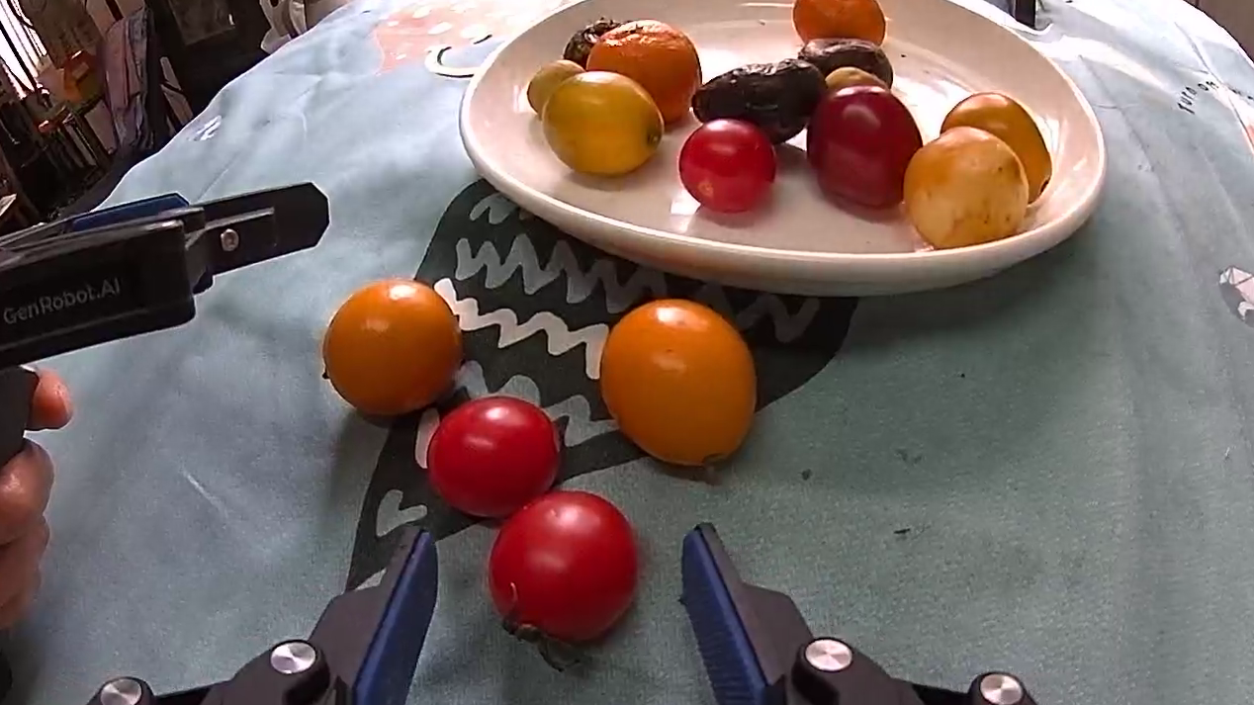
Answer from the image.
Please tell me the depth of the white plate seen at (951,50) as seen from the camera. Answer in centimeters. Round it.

The distance from the camera to the white plate seen at (951,50) is 21 cm.

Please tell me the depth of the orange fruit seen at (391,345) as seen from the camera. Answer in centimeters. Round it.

The distance from the camera to the orange fruit seen at (391,345) is 15 cm.

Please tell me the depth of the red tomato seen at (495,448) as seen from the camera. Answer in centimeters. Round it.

The distance from the camera to the red tomato seen at (495,448) is 13 cm.

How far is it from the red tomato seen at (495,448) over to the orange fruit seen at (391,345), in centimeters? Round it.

The distance from the red tomato seen at (495,448) to the orange fruit seen at (391,345) is 4 cm.

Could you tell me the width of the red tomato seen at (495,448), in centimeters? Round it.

The red tomato seen at (495,448) measures 3 cm across.

